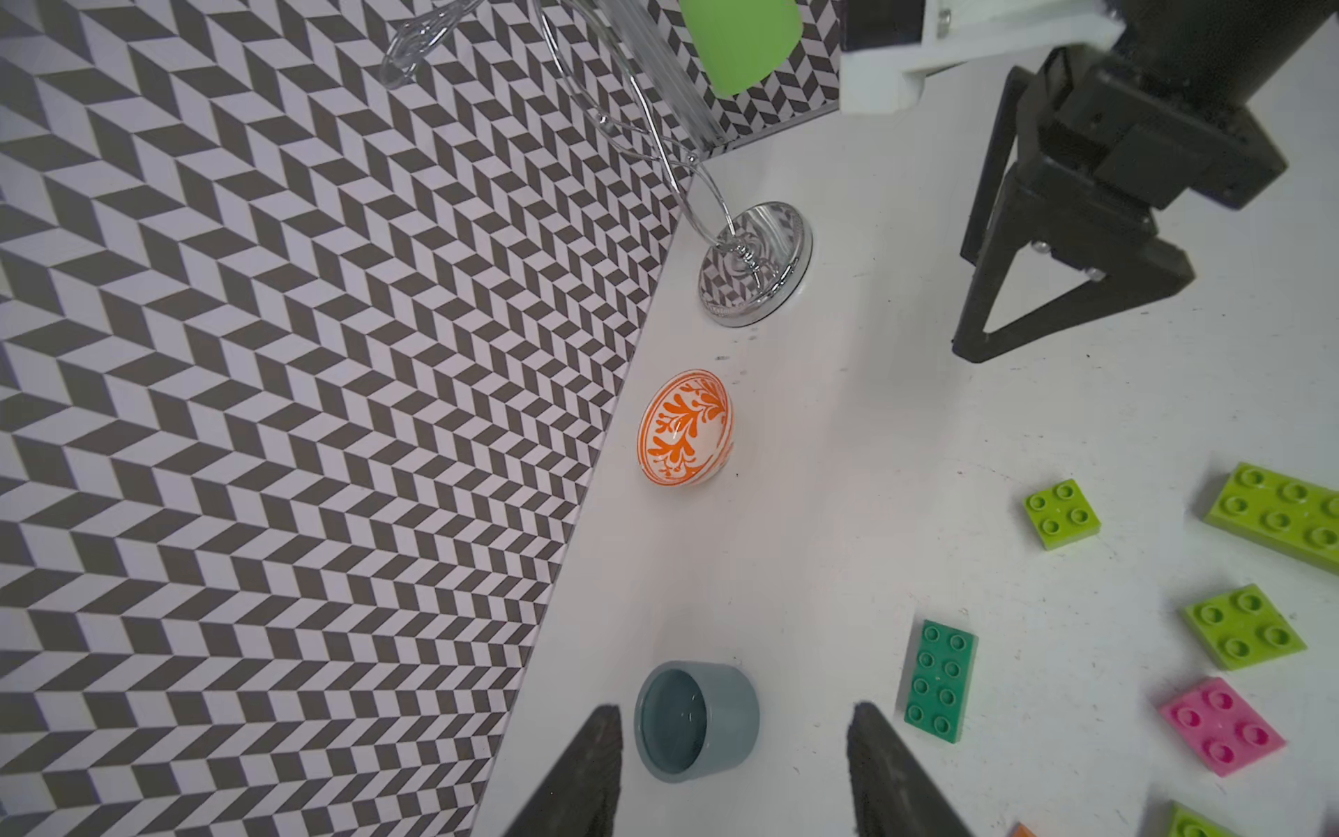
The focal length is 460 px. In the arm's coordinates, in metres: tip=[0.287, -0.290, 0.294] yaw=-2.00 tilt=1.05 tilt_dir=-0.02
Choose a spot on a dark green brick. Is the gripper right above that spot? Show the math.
Dark green brick: at (939, 681)
Going straight down, the gripper lands at: (961, 700)
Error right in the image ≈ -0.011 m
Error up in the image ≈ 0.012 m
Image right, in the arm's axes = (cos(yaw), sin(yaw)) = (cos(-2.00), sin(-2.00)) = (-0.416, -0.909)
Image up, in the arm's axes = (-sin(yaw), cos(yaw)) = (0.909, -0.416)
Move = error right × image right + error up × image up = -0.011 × (-0.416, -0.909) + 0.012 × (0.909, -0.416) = (0.015, 0.005) m
Target = tip + move = (0.287, -0.290) + (0.015, 0.005) = (0.302, -0.285) m
Length of the move = √(0.015² + 0.005²) = 0.016 m
Lined up (within 0.02 m)? 0.016 < 0.02, so yes
